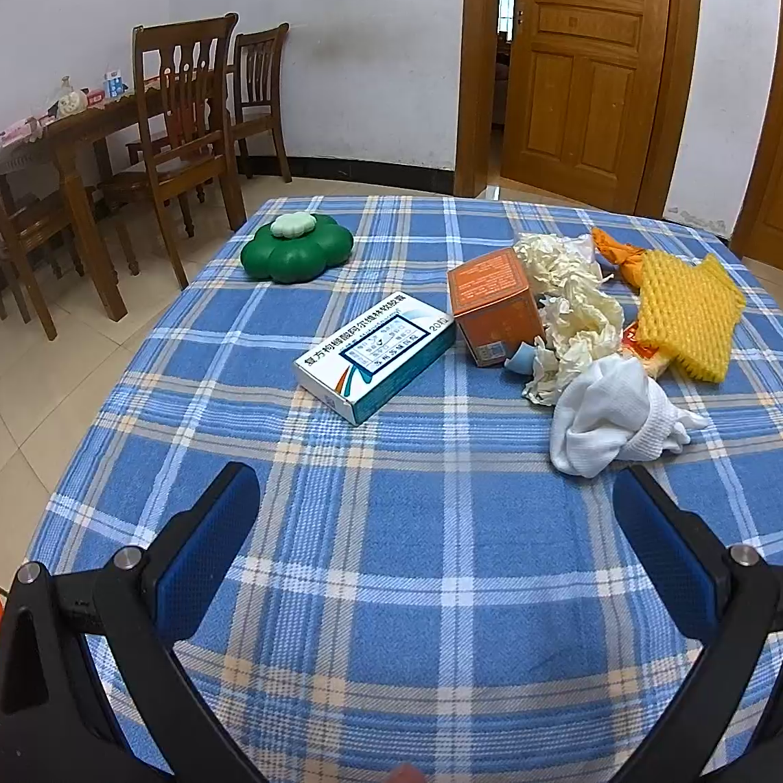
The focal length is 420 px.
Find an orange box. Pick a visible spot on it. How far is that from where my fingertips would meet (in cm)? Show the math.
Where the fingertips would meet: pixel (438, 454), depth ≈ 13.1 cm
Orange box: pixel (495, 313), depth ≈ 22.5 cm
Forward = object depth - fingertip depth = 22.5 - 13.1 = 9.4 cm
Right of the fingertips ≈ 3.1 cm
Down from the fingertips ≈ -5.1 cm
Straight-line distance = √(forward² + right² + down²) = √(9.4² + 3.1² + (-5.1)²) = 11.1 cm
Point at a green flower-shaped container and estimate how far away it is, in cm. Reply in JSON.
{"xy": [289, 261], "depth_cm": 30.5}
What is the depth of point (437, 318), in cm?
25.6
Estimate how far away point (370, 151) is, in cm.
198.5
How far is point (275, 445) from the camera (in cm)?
20.3
